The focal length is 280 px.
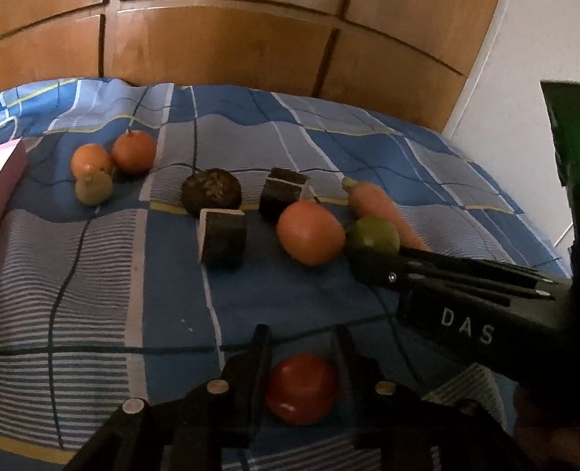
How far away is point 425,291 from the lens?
0.080 meters

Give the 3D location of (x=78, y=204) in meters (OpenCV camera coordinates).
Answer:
(-0.157, -0.027, 0.164)

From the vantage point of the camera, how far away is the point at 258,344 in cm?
10.6

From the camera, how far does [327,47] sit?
1.399ft

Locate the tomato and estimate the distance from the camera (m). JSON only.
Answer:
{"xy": [301, 388], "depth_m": 0.095}

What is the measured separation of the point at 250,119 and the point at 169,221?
199mm

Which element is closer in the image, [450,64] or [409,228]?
[409,228]

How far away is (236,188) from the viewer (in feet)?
0.610

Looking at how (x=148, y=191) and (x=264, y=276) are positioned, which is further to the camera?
(x=148, y=191)

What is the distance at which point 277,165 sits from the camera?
253 millimetres

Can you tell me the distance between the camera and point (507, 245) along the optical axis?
10.34 inches

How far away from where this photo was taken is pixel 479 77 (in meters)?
0.498

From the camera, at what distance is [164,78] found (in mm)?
380

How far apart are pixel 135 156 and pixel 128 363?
0.532 feet

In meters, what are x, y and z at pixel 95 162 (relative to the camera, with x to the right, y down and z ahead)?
(-0.149, -0.060, 0.172)

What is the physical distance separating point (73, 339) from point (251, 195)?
158mm

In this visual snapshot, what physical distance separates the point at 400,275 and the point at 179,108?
0.324 meters

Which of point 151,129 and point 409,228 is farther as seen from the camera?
point 151,129
